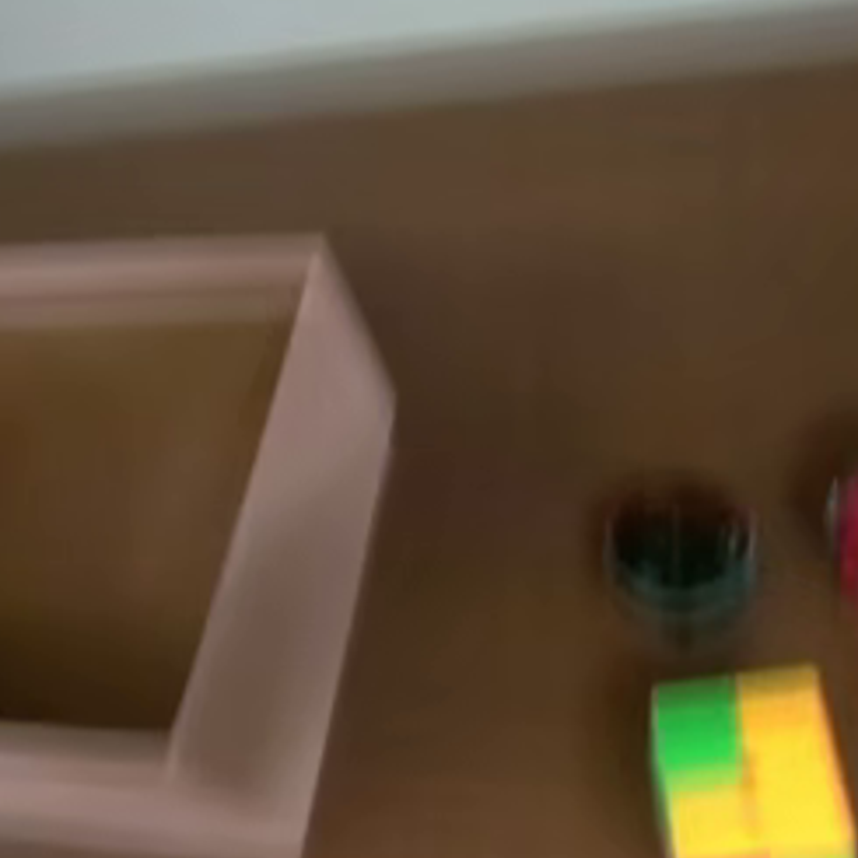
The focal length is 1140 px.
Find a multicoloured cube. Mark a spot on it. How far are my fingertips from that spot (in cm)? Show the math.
Where the fingertips would meet: at (477, 707), depth ≈ 9.5 cm
Multicoloured cube: at (758, 831), depth ≈ 31.1 cm
Forward = object depth - fingertip depth = 31.1 - 9.5 = 21.6 cm
Right of the fingertips ≈ 7.7 cm
Down from the fingertips ≈ 11.4 cm
Distance = √(forward² + right² + down²) = √(21.6² + 7.7² + 11.4²) = 25.6 cm
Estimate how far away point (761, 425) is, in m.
0.45
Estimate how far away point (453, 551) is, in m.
0.44
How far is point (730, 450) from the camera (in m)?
0.45
